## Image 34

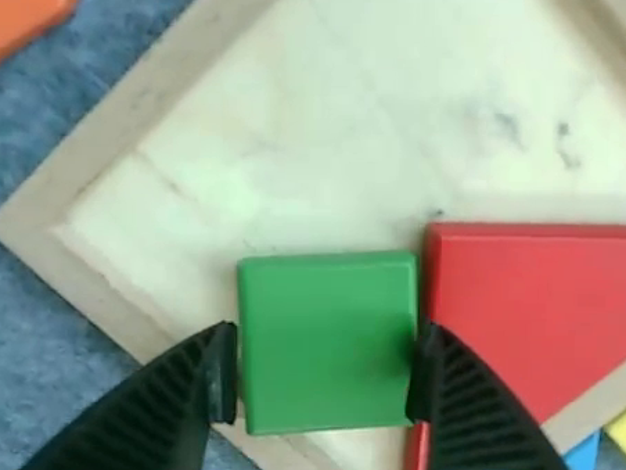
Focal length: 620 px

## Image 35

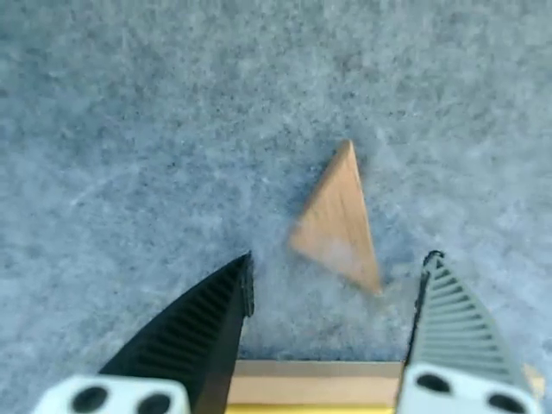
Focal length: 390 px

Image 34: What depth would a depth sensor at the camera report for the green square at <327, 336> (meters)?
0.121 m
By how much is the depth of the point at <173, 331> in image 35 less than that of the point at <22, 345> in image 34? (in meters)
0.038 m
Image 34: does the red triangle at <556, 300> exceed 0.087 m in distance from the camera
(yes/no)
yes
